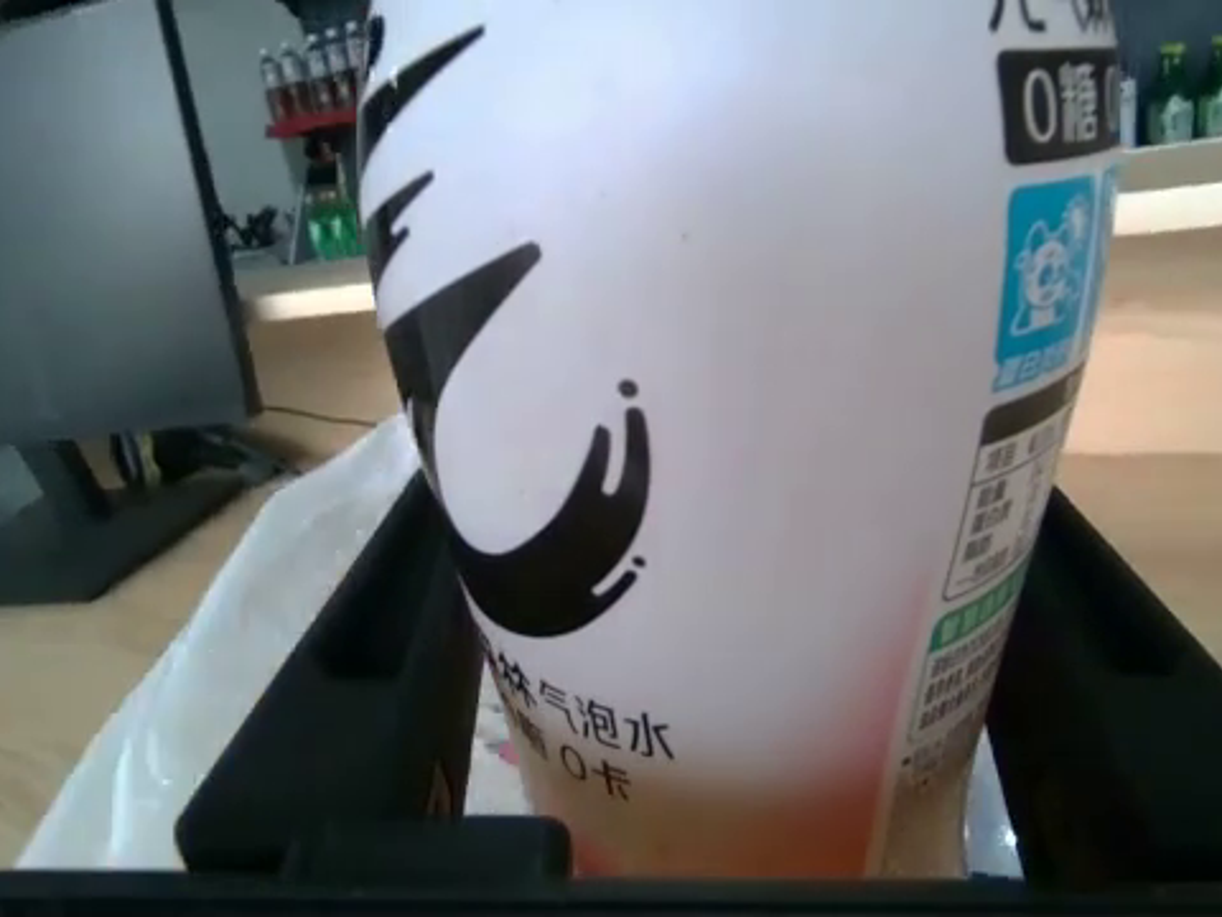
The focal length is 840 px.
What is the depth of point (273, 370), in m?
0.755
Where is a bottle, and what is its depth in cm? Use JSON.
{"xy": [737, 406], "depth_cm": 6.2}
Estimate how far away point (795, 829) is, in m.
0.081
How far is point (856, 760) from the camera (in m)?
0.078
